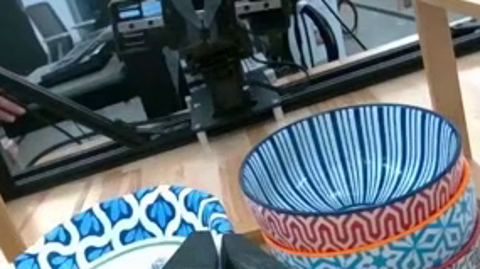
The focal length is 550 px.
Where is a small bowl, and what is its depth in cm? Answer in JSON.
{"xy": [352, 174], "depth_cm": 35.9}
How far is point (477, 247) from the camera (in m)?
0.30
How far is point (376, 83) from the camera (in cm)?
74.9
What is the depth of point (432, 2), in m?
0.35
